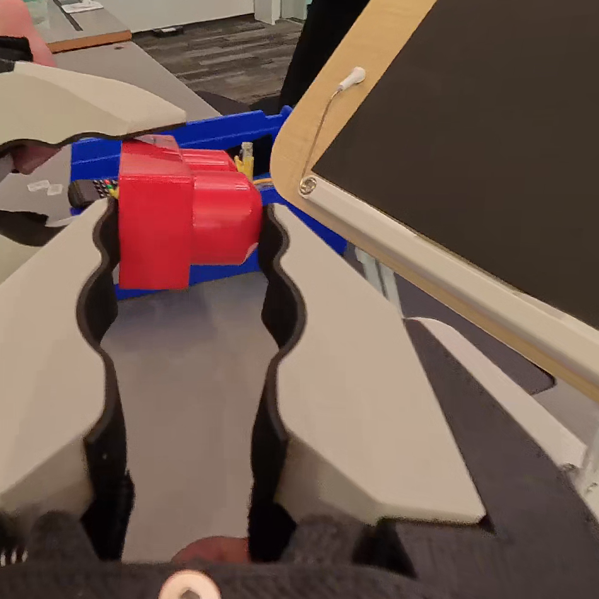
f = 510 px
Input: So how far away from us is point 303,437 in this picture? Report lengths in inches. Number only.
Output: 2.9
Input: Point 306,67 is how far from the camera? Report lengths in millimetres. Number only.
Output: 1211
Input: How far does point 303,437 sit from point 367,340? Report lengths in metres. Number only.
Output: 0.025
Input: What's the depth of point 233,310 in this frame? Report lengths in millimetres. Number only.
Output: 492
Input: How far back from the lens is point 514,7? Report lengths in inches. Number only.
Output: 11.6
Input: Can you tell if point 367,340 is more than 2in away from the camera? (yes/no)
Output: yes
